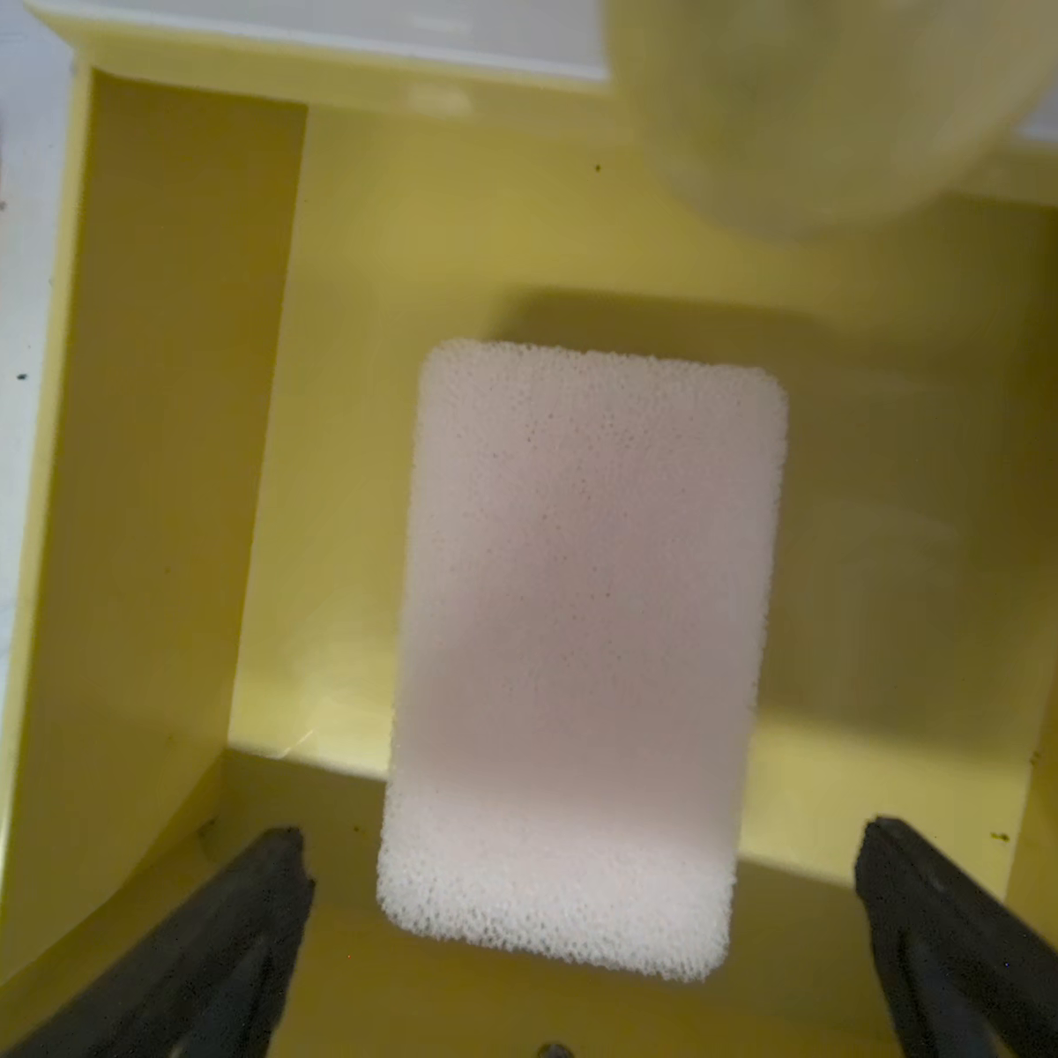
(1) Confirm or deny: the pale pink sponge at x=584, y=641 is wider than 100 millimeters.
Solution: no
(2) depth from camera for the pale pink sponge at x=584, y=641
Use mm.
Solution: It's about 115 millimeters away.
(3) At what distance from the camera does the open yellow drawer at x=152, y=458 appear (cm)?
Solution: The depth is 11.1 centimeters.
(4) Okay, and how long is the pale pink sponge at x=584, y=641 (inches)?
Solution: It measures roughly 4.4 inches.
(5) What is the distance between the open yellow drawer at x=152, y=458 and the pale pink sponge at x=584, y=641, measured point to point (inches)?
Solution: It's about 3.4 inches.
